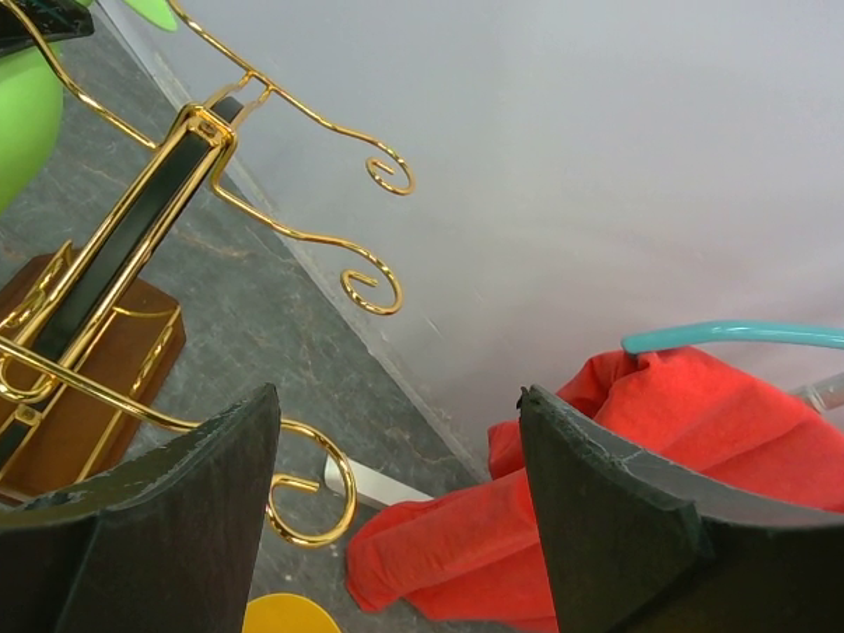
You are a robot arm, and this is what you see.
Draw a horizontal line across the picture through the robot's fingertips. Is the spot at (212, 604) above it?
no
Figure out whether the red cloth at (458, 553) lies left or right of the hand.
right
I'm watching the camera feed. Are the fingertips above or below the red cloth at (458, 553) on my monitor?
above
